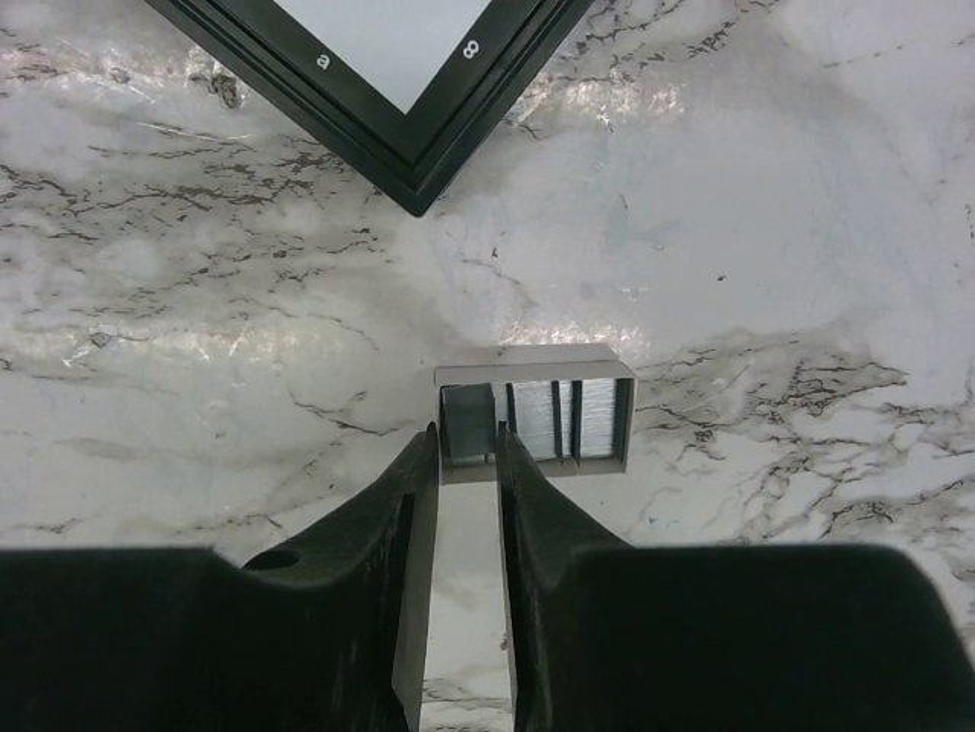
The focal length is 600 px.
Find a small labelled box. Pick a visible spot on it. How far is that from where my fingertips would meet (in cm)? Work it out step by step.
Where the fingertips would meet: pixel (467, 448), depth: about 14.9 cm
Small labelled box: pixel (564, 397), depth: about 16.4 cm
Forward = object depth - fingertip depth = 16.4 - 14.9 = 1.5 cm
Right of the fingertips: about 2.6 cm
Down from the fingertips: about -1.2 cm
Straight-line distance = sqrt(forward^2 + right^2 + down^2) = sqrt(1.5^2 + 2.6^2 + (-1.2)^2) = 3.2 cm
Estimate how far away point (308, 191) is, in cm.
14.5
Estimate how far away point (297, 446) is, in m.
0.169
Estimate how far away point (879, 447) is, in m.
0.195
